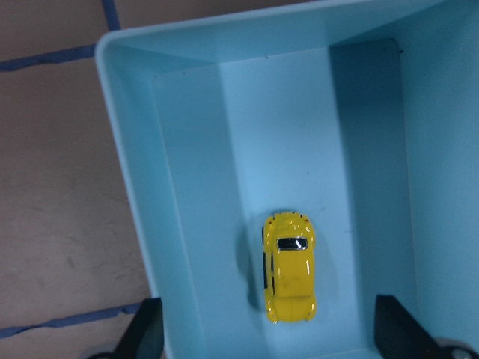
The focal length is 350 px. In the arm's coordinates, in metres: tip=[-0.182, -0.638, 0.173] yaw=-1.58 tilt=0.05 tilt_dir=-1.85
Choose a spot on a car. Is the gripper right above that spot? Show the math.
Car: pixel (288, 231)
Spot straight below the gripper: (246, 223)
Error right in the image: about 0.035 m
Error up in the image: about -0.002 m
Image right, in the arm's axes = (cos(yaw), sin(yaw)) = (cos(-1.58), sin(-1.58)) = (-0.009, -1.000)
Image up, in the arm's axes = (-sin(yaw), cos(yaw)) = (1.000, -0.009)
Move = error right * image right + error up * image up = 0.035 * (-0.009, -1.000) + (-0.002) * (1.000, -0.009) = (-0.002, -0.035) m
New position = tip + move = (-0.182, -0.638) + (-0.002, -0.035) = (-0.184, -0.673) m
Length of the move = sqrt((-0.002)^2 + (-0.035)^2) = 0.035 m
Lined up (within 0.02 m)? 0.035 >= 0.02, so no
